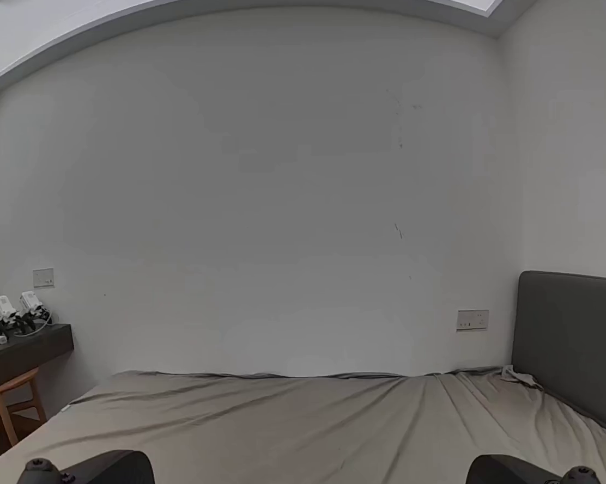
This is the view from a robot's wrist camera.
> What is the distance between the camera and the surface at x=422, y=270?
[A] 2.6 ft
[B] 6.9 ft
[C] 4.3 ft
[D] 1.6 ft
C
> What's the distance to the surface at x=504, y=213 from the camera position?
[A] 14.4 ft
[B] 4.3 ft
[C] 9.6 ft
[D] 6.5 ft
B
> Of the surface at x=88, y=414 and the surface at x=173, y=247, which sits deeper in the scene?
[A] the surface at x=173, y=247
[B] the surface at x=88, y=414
A
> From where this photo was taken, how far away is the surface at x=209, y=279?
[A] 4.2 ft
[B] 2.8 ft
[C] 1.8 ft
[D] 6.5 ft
A
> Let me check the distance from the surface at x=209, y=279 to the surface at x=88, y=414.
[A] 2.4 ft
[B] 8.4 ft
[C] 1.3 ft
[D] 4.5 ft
A
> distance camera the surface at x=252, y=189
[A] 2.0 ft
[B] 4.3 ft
B
